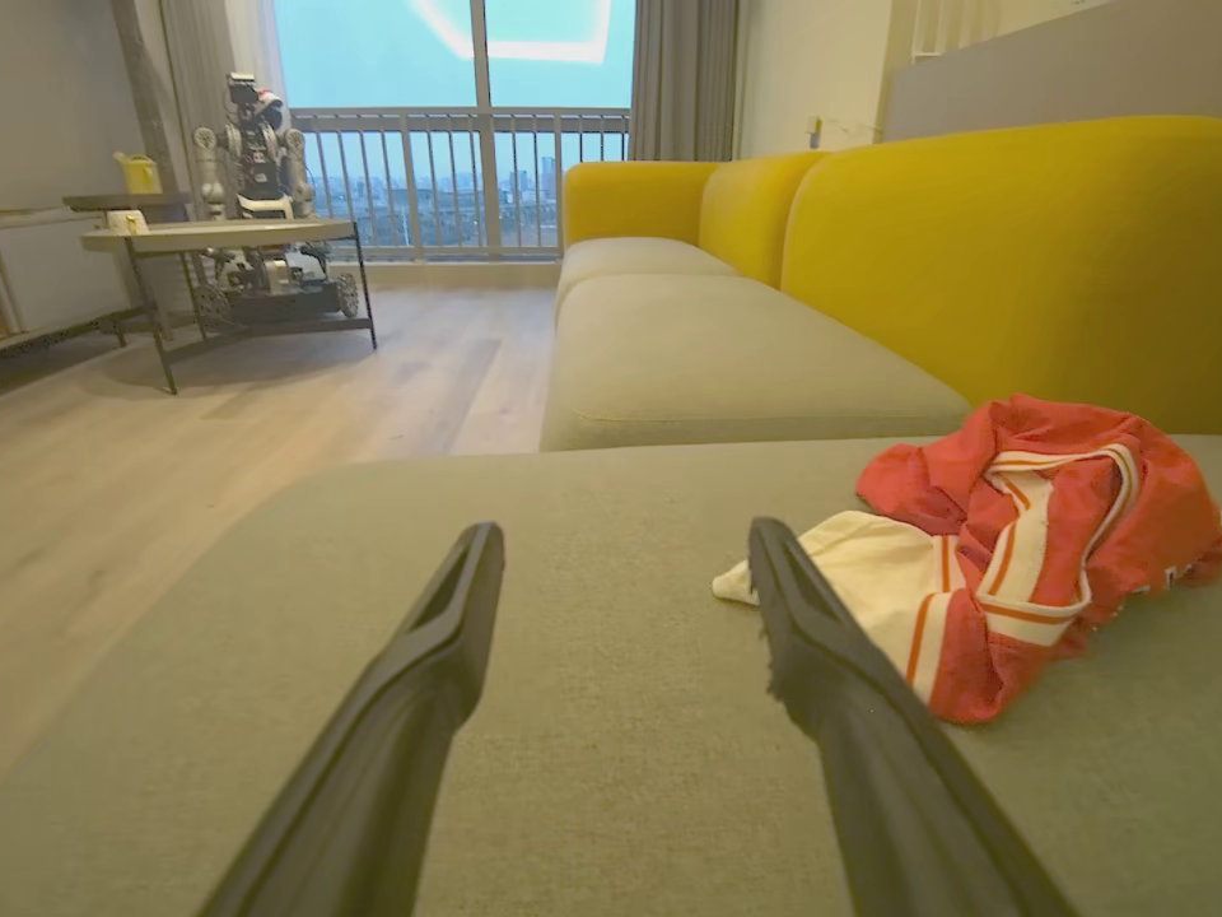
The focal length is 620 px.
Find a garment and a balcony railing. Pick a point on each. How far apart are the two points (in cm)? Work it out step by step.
Garment: pixel (1048, 511), depth: about 30.3 cm
Balcony railing: pixel (443, 176), depth: about 369.4 cm
Offset in the image plane: about 226.1 cm
Depth offset = 369.4 - 30.3 = 339.1 cm
Straight-line distance = sqrt(offset in the image plane^2 + depth offset^2) = sqrt(226.1^2 + 339.1^2) = 407.6 cm
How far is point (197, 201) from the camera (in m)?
2.656
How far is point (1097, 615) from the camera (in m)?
0.285
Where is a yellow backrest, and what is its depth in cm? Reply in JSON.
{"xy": [1071, 259], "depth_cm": 68.8}
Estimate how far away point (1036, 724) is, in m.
0.267
